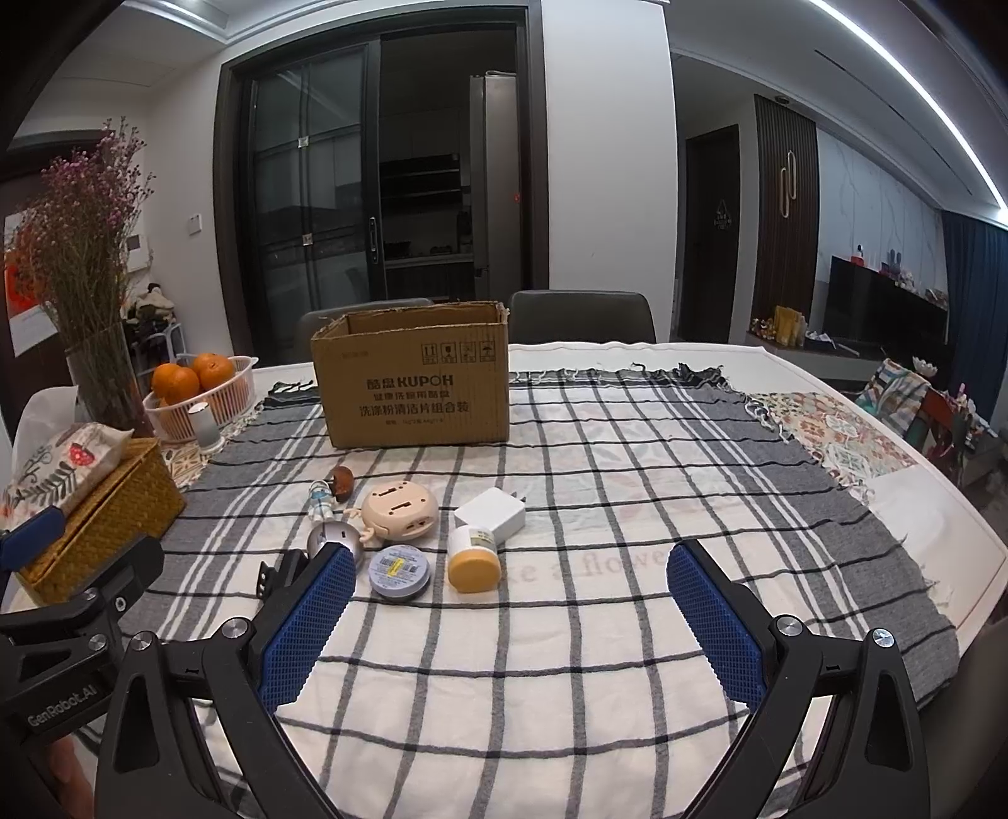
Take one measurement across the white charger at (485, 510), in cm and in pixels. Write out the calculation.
True size ≈ 5.4 cm
Edges: (467, 502), (521, 527)
Apparent size = √((521 − 467)² + (527 − 502)²) = 60 px
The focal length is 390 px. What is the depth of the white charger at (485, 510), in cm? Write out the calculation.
Distance from the camera = focal length × true size / apparent size = 390 × 5.4 / 60 = 35.1 cm
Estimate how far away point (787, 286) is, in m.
2.257
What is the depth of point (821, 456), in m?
0.423
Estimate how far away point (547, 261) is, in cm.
151.1
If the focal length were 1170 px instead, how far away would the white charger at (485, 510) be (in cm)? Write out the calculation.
Distance from the camera = focal length × true size / apparent size = 1170 × 5.4 / 60 = 105.3 cm
